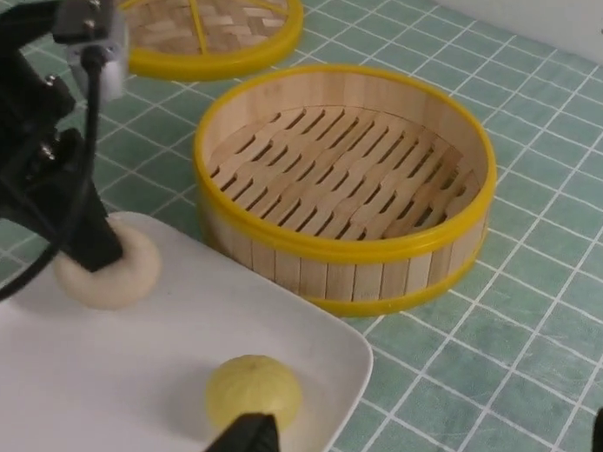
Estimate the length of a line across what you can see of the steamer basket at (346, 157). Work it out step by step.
Physical size ≈ 20.8 cm
Edge pixels: (199, 190), (493, 190)
Size in pixels = 493 - 199 = 294 px
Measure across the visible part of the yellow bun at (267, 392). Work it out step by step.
Physical size ≈ 5.5 cm
Edge pixels: (206, 392), (301, 392)
Size in pixels = 301 - 206 = 95 px
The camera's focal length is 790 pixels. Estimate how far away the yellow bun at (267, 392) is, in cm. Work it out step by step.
Distance from the camera = focal length · physical size / size in pixels = 790 · 5.5 / 95 = 45.7 cm
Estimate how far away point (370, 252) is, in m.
0.52
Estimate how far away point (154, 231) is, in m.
0.56
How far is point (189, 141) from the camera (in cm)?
67.5
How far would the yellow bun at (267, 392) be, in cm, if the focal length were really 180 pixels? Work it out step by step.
Distance from the camera = focal length · physical size / size in pixels = 180 · 5.5 / 95 = 10.4 cm
